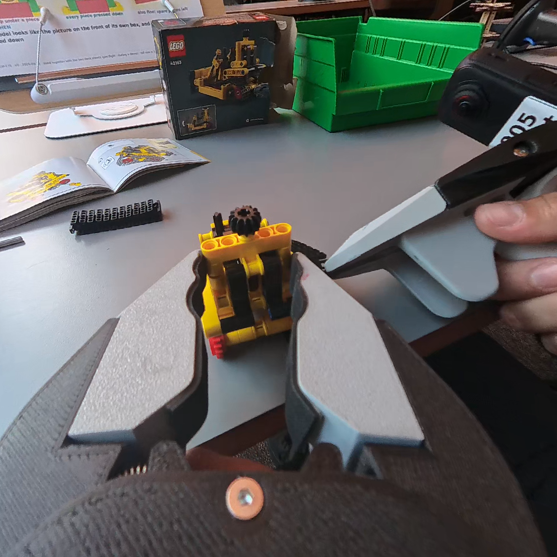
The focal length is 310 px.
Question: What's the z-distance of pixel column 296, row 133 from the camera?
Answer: roughly 43.4 cm

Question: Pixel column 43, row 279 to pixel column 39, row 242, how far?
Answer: roughly 5.5 cm

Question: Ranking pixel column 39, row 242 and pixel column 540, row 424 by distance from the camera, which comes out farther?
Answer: pixel column 540, row 424

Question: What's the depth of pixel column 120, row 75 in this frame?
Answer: roughly 38.2 cm

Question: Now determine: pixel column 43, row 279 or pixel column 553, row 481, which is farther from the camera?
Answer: pixel column 553, row 481

